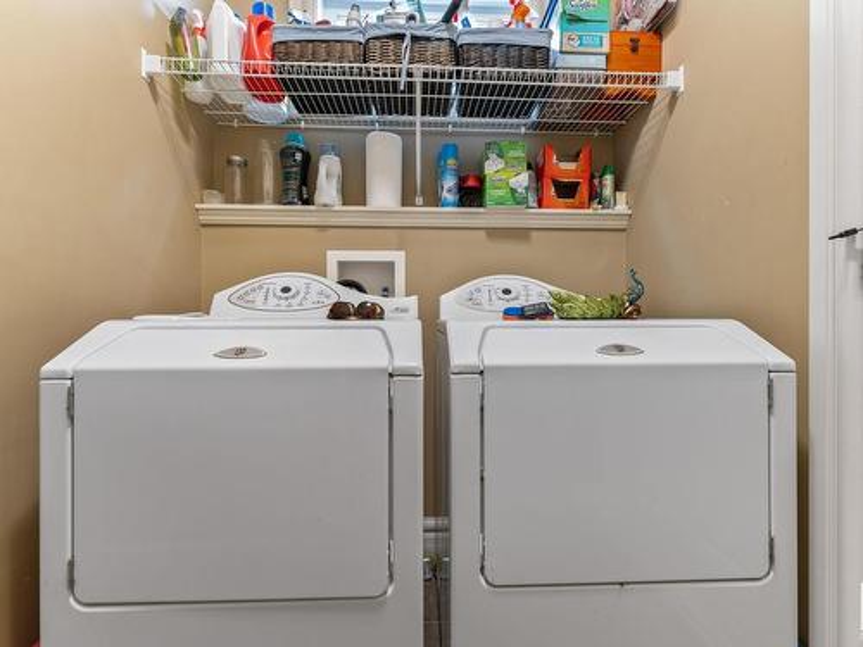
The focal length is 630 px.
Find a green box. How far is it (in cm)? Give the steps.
Position in the image: (506, 175)
Endpoints: (504, 142), (506, 206)
Size in the image = sqrt((506 - 504)^2 + (206 - 142)^2) = 64 px
Real size: about 20.8 cm
Distance from the camera = focal length * real size / size in the image = 630 * 20.8 / 64 = 204.8 cm
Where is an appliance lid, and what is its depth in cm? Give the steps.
Position in the image: (245, 345)
Endpoints: (42, 370), (418, 342)
Size in the image = sqrt((418 - 42)^2 + (370 - 342)^2) = 377 px
Real size: about 76.0 cm
Distance from the camera = focal length * real size / size in the image = 630 * 76.0 / 377 = 127.0 cm
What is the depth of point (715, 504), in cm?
123.8
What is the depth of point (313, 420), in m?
1.201
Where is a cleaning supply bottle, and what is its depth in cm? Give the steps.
Position in the image: (199, 54)
Endpoints: (197, 9), (201, 104)
Size in the image = sqrt((201 - 197)^2 + (104 - 9)^2) = 95 px
Real size: about 28.2 cm
Distance from the camera = focal length * real size / size in the image = 630 * 28.2 / 95 = 187.0 cm
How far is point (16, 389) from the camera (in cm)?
131.6
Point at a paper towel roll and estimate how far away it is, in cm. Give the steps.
Position in the image: (384, 169)
Endpoints: (382, 131), (385, 207)
Size in the image = sqrt((385 - 382)^2 + (207 - 131)^2) = 76 px
Real size: about 25.0 cm
Distance from the camera = focal length * real size / size in the image = 630 * 25.0 / 76 = 207.2 cm
